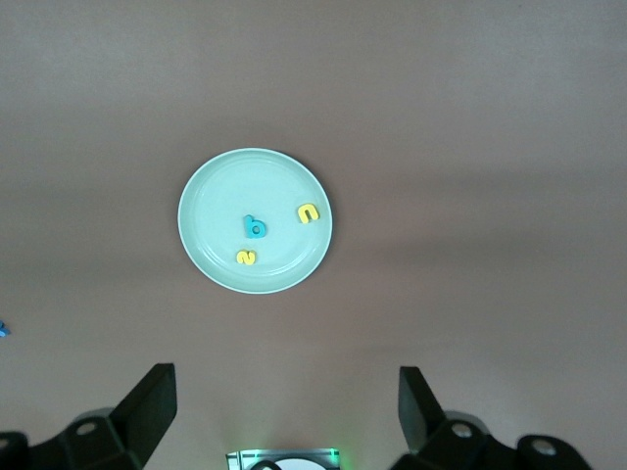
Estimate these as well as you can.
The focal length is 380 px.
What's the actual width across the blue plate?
The true width of the blue plate is 198 millimetres.
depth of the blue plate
The z-distance from the camera to the blue plate is 508 millimetres.
